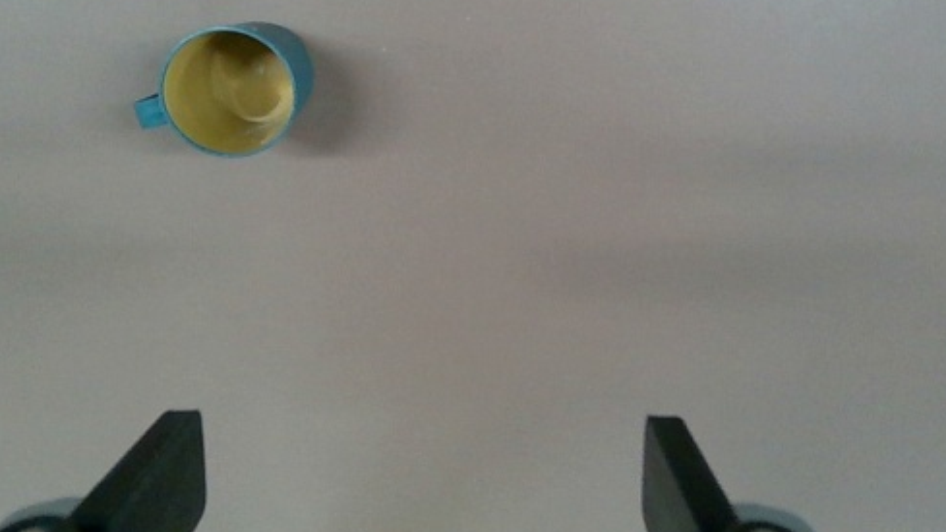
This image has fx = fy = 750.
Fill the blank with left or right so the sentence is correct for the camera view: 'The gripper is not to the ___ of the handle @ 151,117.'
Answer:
Left
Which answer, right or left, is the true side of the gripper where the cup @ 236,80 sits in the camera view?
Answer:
Left
